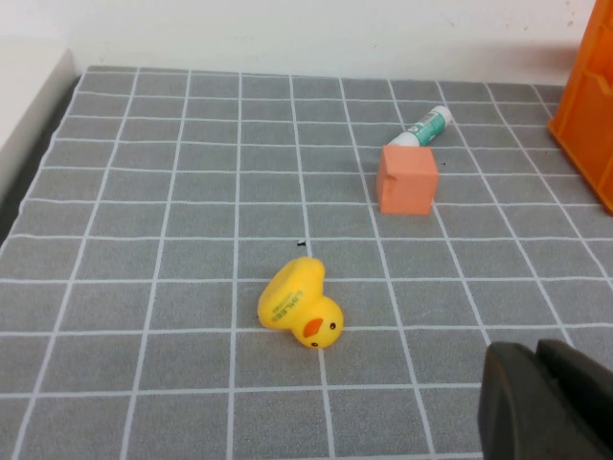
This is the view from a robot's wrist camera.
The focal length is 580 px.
Query: Quick one: depth of the rubber duck located at column 299, row 303? Tell me briefly.
Result: It's about 29.8 centimetres away.
Query: Quick one: depth of point column 273, row 442? Tell me briefly.
Result: It's about 26.7 centimetres away.
Query: Quick one: depth of point column 522, row 184? Tell me briefly.
Result: It's about 44.2 centimetres away.
Query: Quick one: depth of point column 586, row 294? Tell me briefly.
Result: It's about 35.5 centimetres away.
Query: Quick one: depth of point column 345, row 270? Tell me briefly.
Result: It's about 35.7 centimetres away.
Query: Quick one: depth of point column 206, row 419? Tell me briefly.
Result: It's about 27.4 centimetres away.
Query: Where along the depth axis is point column 555, row 227, counting from the camera? Tell me briefly.
Result: I'd estimate 40.3 centimetres.
